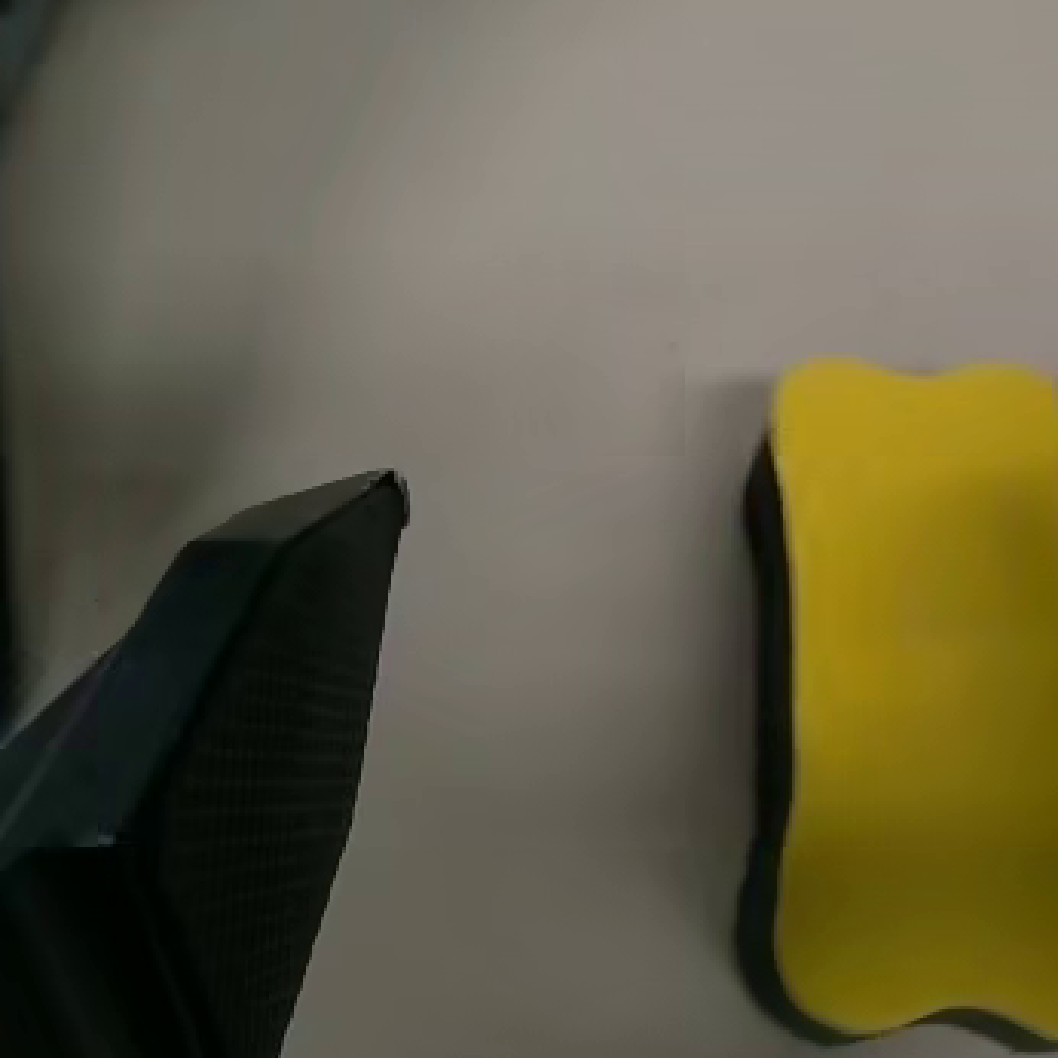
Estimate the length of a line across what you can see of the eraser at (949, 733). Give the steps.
Real size ≈ 7.1 cm
Edge pixels: (944, 1024), (957, 370)
Size in pixels = √((957 - 944)² + (1024 - 370)²) = 654 px
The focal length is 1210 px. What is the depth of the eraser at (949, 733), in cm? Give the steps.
Distance from the camera = focal length · real size / size in pixels = 1210 · 7.1 / 654 = 13.1 cm
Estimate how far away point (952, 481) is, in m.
0.140
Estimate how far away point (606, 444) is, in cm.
16.0
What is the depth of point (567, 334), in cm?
16.4
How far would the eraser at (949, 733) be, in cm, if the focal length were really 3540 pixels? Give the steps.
Distance from the camera = focal length · real size / size in pixels = 3540 · 7.1 / 654 = 38.4 cm
